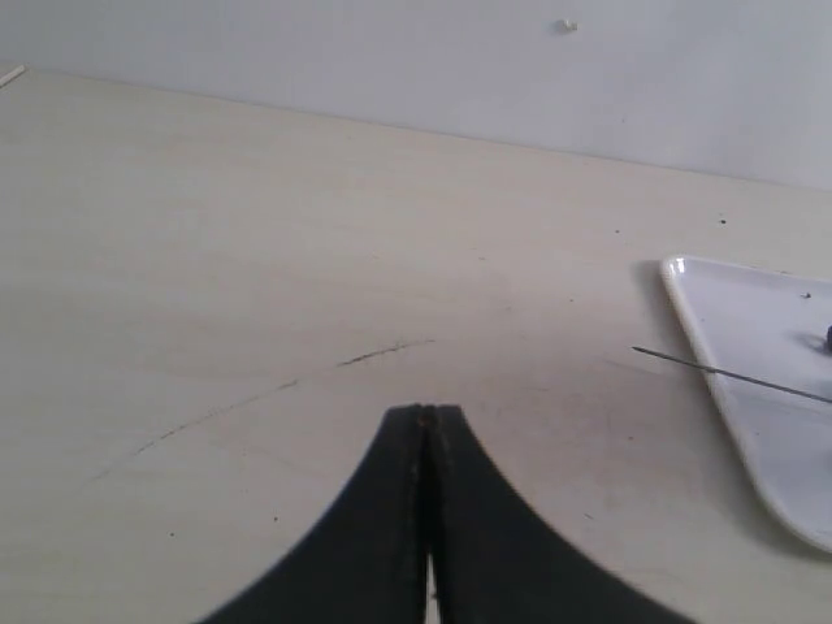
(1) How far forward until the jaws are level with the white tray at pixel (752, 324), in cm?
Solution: The gripper's remaining advance to be level with the white tray at pixel (752, 324) is 33.2 cm.
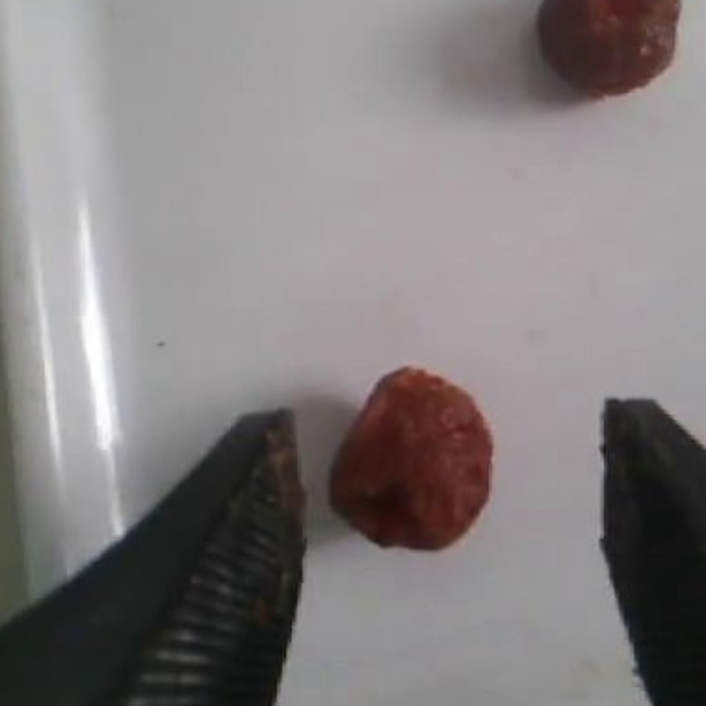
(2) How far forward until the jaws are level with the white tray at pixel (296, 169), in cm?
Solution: The gripper's remaining advance to be level with the white tray at pixel (296, 169) is 6.6 cm.
